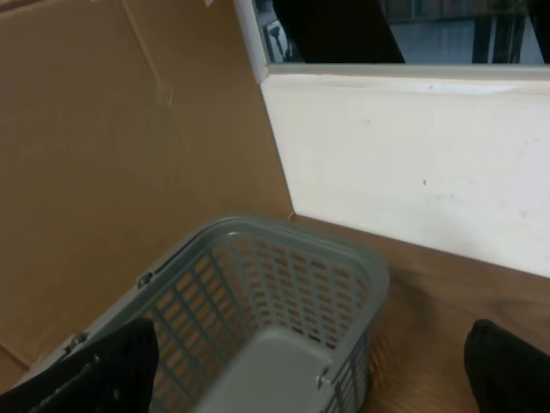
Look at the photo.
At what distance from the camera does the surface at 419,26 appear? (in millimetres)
580mm or so.
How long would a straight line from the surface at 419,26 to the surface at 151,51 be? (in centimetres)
Estimated: 42.6cm.
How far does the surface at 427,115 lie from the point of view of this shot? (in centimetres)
Estimated at 61.3cm.
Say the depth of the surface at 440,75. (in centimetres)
I'd estimate 57.5cm.
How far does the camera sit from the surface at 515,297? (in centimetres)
Its depth is about 64.1cm.
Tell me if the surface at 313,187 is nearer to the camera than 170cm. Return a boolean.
True
